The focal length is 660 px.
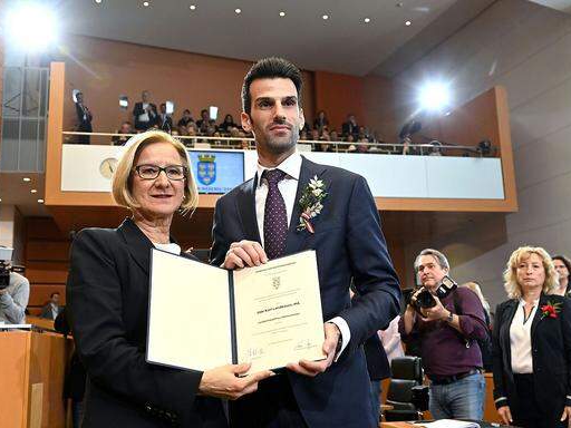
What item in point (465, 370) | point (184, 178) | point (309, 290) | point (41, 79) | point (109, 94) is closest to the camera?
point (309, 290)

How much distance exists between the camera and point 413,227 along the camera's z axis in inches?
511

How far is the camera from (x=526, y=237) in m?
11.5

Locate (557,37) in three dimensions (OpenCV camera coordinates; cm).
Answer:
(442, -288, 1079)

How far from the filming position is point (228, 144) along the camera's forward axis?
11.0m

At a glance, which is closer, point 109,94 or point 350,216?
point 350,216

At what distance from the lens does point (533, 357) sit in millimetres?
3319

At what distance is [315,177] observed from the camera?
67.4 inches

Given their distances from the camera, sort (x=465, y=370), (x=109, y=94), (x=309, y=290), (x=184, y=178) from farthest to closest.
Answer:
(x=109, y=94) → (x=465, y=370) → (x=184, y=178) → (x=309, y=290)

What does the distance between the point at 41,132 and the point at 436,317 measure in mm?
8517

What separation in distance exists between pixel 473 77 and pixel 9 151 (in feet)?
28.6

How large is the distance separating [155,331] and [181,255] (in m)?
0.25

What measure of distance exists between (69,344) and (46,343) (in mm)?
522

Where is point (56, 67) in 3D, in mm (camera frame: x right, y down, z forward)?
(-3645, -2332, 10448)

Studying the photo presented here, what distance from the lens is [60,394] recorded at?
327 centimetres

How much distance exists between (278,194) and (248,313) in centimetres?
37

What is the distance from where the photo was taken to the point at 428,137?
1412 cm

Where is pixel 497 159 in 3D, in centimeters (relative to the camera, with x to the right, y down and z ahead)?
(370, -94, 1152)

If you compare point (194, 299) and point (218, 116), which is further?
point (218, 116)

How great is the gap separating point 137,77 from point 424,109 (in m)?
6.16

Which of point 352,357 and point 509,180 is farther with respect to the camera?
point 509,180

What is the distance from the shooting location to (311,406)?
4.83ft

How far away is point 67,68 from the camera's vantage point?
13.1 meters
